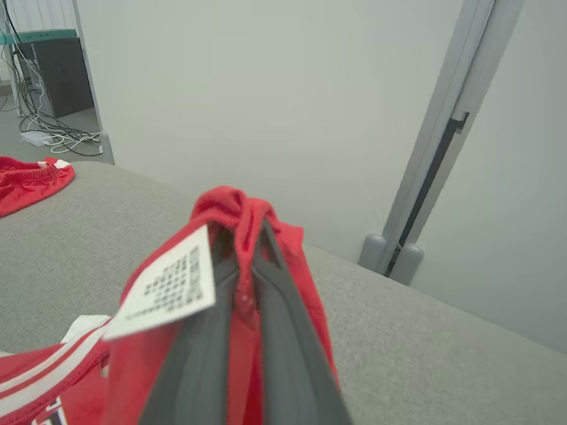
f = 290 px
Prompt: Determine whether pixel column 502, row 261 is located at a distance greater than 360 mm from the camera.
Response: yes

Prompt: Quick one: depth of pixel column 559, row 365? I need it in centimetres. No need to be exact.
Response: 28 cm

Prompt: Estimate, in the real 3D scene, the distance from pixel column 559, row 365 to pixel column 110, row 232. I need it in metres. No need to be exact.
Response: 0.48 m

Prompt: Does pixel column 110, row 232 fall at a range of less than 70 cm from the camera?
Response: yes

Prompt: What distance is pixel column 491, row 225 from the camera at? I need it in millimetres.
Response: 511 mm

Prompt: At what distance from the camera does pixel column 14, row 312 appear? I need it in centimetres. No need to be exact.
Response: 22 cm

